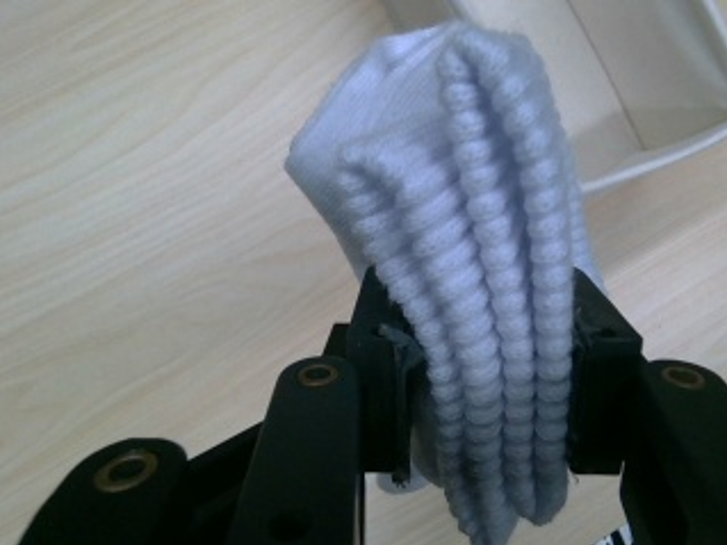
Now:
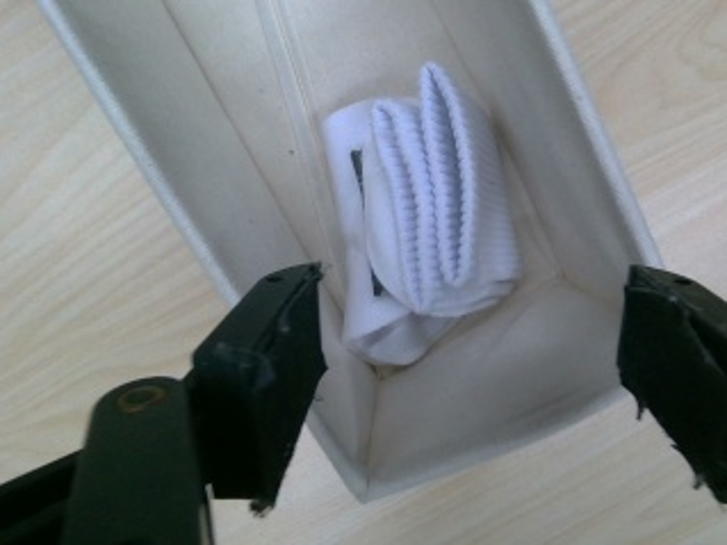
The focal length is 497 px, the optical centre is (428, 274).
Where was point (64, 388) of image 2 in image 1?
[273, 237]
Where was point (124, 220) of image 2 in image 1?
hidden
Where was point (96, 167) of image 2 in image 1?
[314, 74]
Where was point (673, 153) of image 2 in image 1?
hidden
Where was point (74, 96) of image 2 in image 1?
[303, 26]
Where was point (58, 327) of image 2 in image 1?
[273, 189]
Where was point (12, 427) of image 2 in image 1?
[229, 267]
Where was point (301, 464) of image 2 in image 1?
hidden
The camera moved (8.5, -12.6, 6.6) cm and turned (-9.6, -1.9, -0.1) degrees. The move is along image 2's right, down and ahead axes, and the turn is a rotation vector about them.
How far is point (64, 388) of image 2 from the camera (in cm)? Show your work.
Same point in image 1: (273, 237)
Lens distortion: small
With the camera's turn undone = (273, 237) rotated by (9.6, 1.9, 0.1) degrees = (287, 152)
Shift in y = 152 - 388 = -236 px
Pixels from centre = 152 - 274 = -122 px
Depth = (focal length * move down - pixels from centre * move ahead) / shift = (497 * (-12.6) - (-122) * 6.6) / (-236) = (-6262.2 - (-805.2)) / (-236) = -5457 / (-236) = 23.1 cm
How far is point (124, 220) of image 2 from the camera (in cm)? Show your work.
Same point in image 1: hidden, so can't triangulate
Depth by eye ~ 21.9 cm
